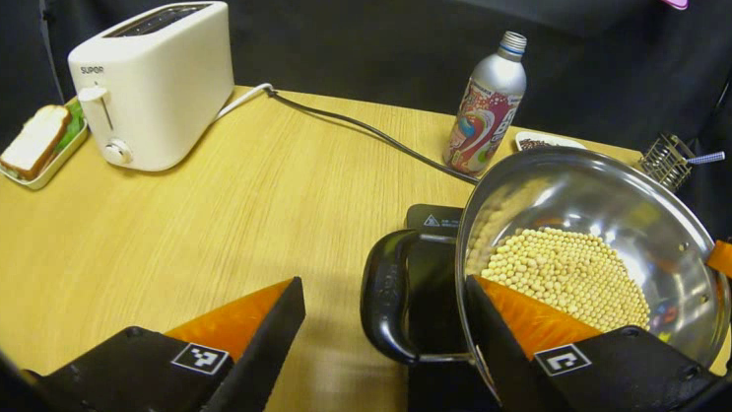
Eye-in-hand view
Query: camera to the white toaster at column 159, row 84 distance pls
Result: Looks like 224 mm.
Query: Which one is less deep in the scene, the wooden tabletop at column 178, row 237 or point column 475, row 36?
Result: Looks like the wooden tabletop at column 178, row 237.
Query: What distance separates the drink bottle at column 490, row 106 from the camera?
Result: Around 273 mm.
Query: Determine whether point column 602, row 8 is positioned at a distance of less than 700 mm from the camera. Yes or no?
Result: Yes.
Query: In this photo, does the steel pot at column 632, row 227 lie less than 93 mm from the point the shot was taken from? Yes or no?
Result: No.
